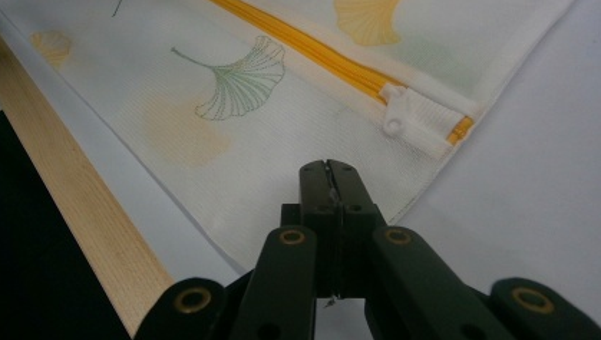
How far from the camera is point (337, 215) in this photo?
73mm

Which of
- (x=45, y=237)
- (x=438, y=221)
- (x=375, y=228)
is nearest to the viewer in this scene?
(x=375, y=228)

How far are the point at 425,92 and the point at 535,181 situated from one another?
0.164ft

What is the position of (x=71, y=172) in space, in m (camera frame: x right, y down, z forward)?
(-0.127, 0.002, 0.170)

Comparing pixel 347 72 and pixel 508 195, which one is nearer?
pixel 508 195

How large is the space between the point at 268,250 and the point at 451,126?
0.086m

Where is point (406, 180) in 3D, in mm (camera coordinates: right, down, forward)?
(38, 4, 112)

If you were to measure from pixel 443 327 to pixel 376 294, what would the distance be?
2.0 cm

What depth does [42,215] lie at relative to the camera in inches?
6.49

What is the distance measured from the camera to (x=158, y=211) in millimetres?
131

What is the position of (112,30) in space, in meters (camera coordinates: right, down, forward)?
(-0.113, -0.084, 0.186)

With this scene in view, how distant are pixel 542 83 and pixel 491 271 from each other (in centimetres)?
7.8

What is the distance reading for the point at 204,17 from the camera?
0.573ft

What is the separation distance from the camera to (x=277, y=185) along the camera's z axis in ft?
0.405

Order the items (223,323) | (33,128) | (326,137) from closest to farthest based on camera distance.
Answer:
1. (223,323)
2. (326,137)
3. (33,128)

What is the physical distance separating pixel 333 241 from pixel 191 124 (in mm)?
100

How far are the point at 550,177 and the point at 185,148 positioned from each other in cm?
14.2

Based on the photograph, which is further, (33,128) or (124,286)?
(33,128)

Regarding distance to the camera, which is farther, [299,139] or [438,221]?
[299,139]

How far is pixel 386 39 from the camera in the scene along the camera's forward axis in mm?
142

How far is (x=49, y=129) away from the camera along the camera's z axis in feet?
0.604

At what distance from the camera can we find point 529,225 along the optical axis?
10.2 cm

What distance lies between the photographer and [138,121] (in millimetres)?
152
